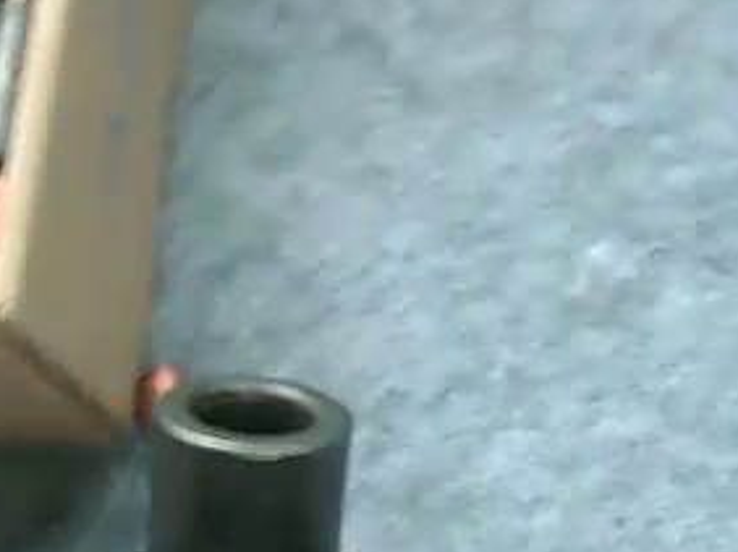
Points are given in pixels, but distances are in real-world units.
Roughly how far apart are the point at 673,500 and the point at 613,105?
0.073 m

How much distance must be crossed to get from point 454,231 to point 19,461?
0.293ft

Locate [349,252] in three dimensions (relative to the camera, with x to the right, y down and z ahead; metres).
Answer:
(-0.004, -0.004, 0.216)

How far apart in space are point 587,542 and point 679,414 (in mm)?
26

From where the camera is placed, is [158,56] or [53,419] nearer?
[53,419]

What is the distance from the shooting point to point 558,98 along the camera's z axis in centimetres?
22.2

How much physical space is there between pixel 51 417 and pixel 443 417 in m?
0.066

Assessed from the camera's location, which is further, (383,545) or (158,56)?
(158,56)

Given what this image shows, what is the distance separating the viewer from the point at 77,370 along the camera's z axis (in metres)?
0.182

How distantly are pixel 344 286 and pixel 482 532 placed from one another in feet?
0.168

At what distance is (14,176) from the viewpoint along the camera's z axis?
169 millimetres

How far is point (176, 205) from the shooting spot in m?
0.227

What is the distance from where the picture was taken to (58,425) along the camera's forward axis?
0.200 m

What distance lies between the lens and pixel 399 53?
0.760ft

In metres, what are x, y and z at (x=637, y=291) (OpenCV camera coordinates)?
(0.045, 0.003, 0.204)

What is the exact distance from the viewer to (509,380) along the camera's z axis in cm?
20.1

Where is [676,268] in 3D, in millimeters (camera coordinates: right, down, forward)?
(52, -1, 204)

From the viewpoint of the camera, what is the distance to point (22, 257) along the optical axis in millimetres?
164

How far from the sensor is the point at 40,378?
17.7 cm

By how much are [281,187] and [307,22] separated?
3.7 centimetres
